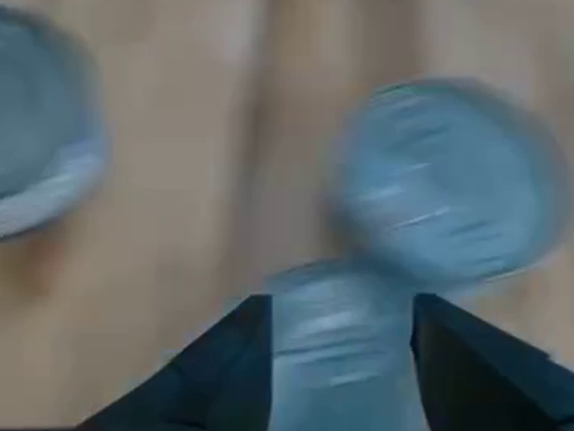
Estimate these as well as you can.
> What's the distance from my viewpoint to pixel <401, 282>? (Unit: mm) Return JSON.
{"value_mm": 172}
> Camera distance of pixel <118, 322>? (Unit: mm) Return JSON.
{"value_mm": 189}
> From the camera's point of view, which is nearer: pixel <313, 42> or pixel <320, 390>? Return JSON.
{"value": "pixel <320, 390>"}
